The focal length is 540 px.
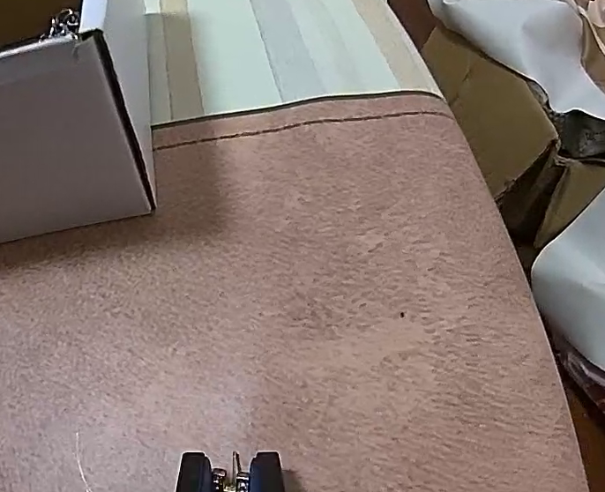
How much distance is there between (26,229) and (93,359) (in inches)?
1.95

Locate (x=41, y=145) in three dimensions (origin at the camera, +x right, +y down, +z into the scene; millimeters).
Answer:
(-66, -28, 128)

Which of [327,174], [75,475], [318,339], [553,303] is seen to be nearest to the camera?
[75,475]

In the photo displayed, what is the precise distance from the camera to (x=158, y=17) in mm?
223

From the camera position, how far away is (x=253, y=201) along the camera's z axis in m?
0.168

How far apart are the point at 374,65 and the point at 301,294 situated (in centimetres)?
10.5

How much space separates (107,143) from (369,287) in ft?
0.269

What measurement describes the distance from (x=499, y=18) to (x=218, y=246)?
0.586 metres

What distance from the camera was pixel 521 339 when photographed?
5.84 inches

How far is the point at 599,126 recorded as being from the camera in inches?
21.63

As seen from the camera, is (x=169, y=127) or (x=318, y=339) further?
(x=169, y=127)

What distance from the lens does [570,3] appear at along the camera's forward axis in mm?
618

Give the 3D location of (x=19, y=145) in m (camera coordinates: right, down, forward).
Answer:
(-0.072, -0.028, 0.126)

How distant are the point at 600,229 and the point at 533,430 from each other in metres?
0.493

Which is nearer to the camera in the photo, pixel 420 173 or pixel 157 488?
pixel 157 488

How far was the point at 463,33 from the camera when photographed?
64.4cm

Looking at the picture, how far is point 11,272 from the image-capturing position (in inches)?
6.01

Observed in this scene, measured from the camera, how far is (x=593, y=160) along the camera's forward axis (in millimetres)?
530

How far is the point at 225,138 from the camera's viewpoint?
0.599 ft

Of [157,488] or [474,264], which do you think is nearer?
[157,488]

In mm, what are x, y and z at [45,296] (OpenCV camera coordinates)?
(-76, 14, 149)

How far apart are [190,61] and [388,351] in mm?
136

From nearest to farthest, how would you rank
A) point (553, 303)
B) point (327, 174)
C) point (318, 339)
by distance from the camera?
point (318, 339) → point (327, 174) → point (553, 303)
